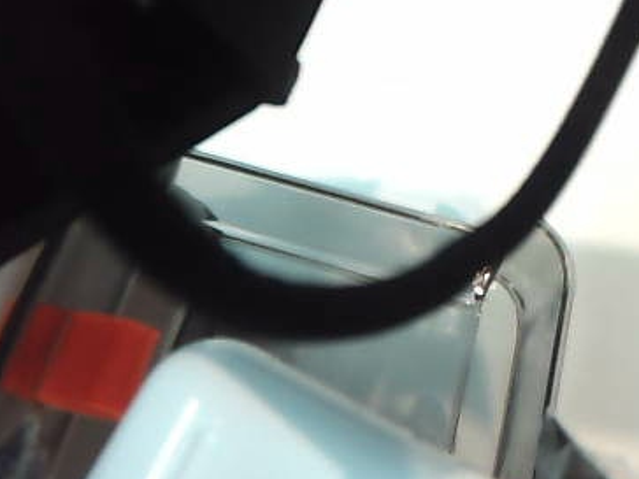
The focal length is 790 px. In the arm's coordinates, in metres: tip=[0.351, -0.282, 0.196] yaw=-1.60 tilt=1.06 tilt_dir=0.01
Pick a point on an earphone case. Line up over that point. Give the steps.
Earphone case: pixel (292, 476)
Spot straight below the gripper: (301, 469)
Gap right in the picture: about -0.002 m
Gap up in the picture: about -0.001 m
Picture right, in the arm's axes = (cos(yaw), sin(yaw)) = (cos(-1.60), sin(-1.60)) = (-0.029, -1.000)
Picture up, in the arm's axes = (-sin(yaw), cos(yaw)) = (1.000, -0.029)
Move = gap right * picture right + gap up * picture up = -0.002 * (-0.029, -1.000) + (-0.001) * (1.000, -0.029) = (-0.001, 0.002) m
Target = tip + move = (0.351, -0.282) + (-0.001, 0.002) = (0.350, -0.280) m
Length of the move = sqrt((-0.001)^2 + 0.002^2) = 0.002 m
Already lined up (within 0.02 m)? 0.002 < 0.02, so yes
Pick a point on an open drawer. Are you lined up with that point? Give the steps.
Open drawer: pixel (501, 311)
Spot straight below the gripper: (301, 469)
Gap right in the picture: about 0.044 m
Gap up in the picture: about 0.073 m
Picture right, in the arm's axes = (cos(yaw), sin(yaw)) = (cos(-1.60), sin(-1.60)) = (-0.029, -1.000)
Picture up, in the arm's axes = (-sin(yaw), cos(yaw)) = (1.000, -0.029)
Move = gap right * picture right + gap up * picture up = 0.044 * (-0.029, -1.000) + 0.073 * (1.000, -0.029) = (0.072, -0.046) m
Target = tip + move = (0.351, -0.282) + (0.072, -0.046) = (0.423, -0.328) m
Length of the move = sqrt(0.072^2 + (-0.046)^2) = 0.085 m
Lined up (within 0.02 m)? 0.085 >= 0.02, so no
